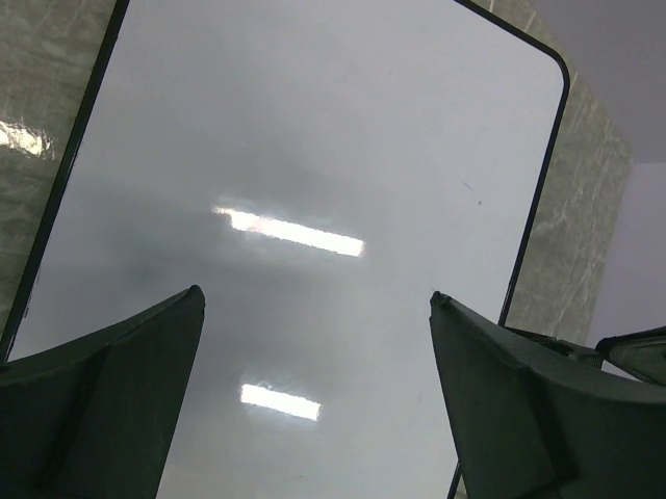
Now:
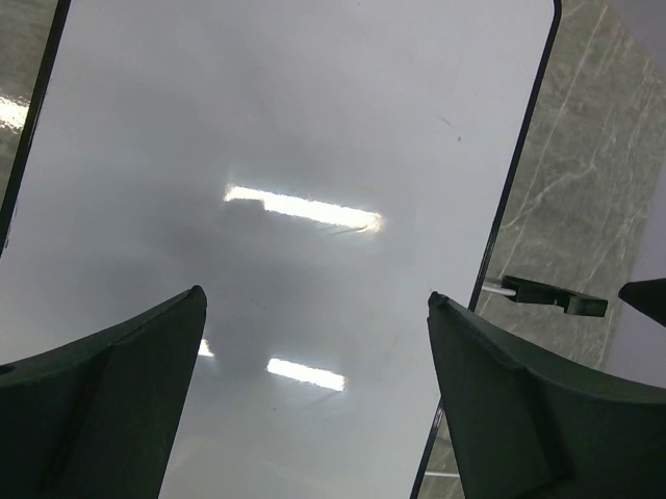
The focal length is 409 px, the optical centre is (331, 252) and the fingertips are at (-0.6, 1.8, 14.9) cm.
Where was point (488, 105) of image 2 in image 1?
[502, 174]
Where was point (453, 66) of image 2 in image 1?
[472, 135]
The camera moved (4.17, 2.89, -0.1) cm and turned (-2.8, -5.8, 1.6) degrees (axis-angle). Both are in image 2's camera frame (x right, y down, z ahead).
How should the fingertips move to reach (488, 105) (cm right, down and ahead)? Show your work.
Same point in image 1: (502, 174)
Lens distortion: small
Without the rotation = (502, 174) rotated by (2.8, 5.8, -1.6) degrees = (553, 143)
Parallax in x = 553 - 488 = 65 px
Pixels from centre = 553 - 331 = 222 px
Depth = (focal length × move right - pixels from centre × move ahead) / parallax = (409 × 4.17 - 222 × (-0.1)) / 65 = (1705.53 - (-22.2)) / 65 = 1727.73 / 65 = 26.6 cm
Right of the camera = (x - centre x) × depth / focal length = (488 - 331) × 26.6 / 409 = 10.2 cm
Down from the camera = (y - centre y) × depth / focal length = (105 - 252) × 26.6 / 409 = -9.6 cm
From the fingertips = (right, down, depth) - fingertips = (10.2, -9.6, 26.6) - (-0.6, 1.8, 14.9) = (10.8, -11.4, 11.7) cm
Between the fingers? no
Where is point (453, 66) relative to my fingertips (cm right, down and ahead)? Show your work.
Same point in image 1: (472, 135)
Lens distortion: small
Without the rotation = (472, 135) rotated by (2.8, 5.8, -1.6) degrees = (519, 103)
Parallax in x = 519 - 453 = 66 px
Pixels from centre = 519 - 331 = 188 px
Depth = (focal length × move right - pixels from centre × move ahead) / parallax = (409 × 4.17 - 188 × (-0.1)) / 66 = (1705.53 - (-18.8)) / 66 = 1724.33 / 66 = 26.1 cm
Right of the camera ≈ 7.9 cm
Down from the camera ≈ -12.1 cm
From the fingertips = (right, down, depth) - fingertips = (7.9, -12.1, 26.1) - (-0.6, 1.8, 14.9) = (8.5, -13.9, 11.2) cm
Between the fingers? no
